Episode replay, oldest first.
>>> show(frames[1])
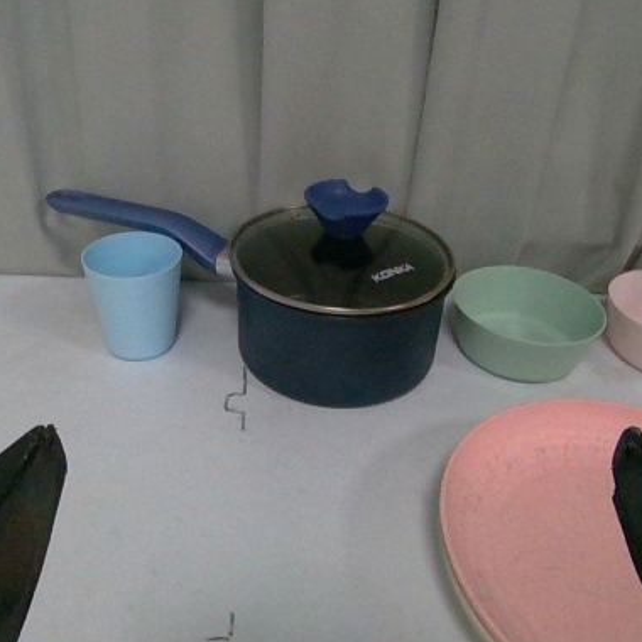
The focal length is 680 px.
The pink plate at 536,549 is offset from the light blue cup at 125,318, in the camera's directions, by 259 mm right, 126 mm down and 130 mm back.
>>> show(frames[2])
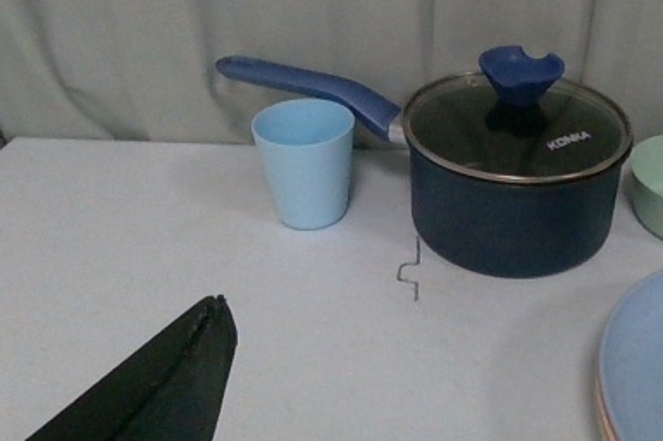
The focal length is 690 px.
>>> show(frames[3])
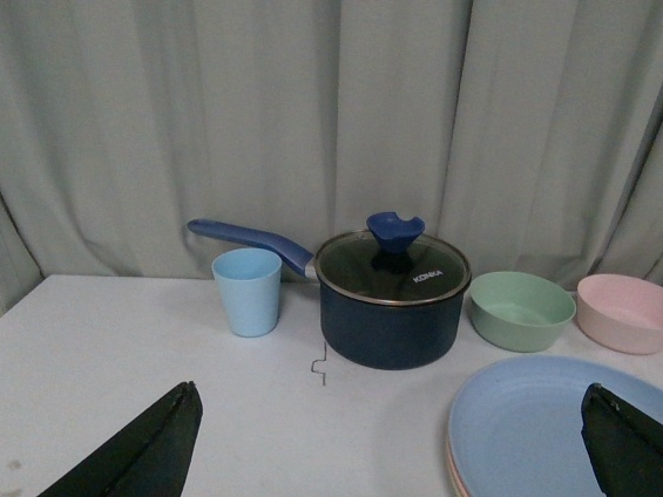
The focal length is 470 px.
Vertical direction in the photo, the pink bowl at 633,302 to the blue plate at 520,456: down.
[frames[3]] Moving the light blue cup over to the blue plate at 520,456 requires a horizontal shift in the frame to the right.
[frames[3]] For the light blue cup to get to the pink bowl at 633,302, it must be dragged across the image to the right.
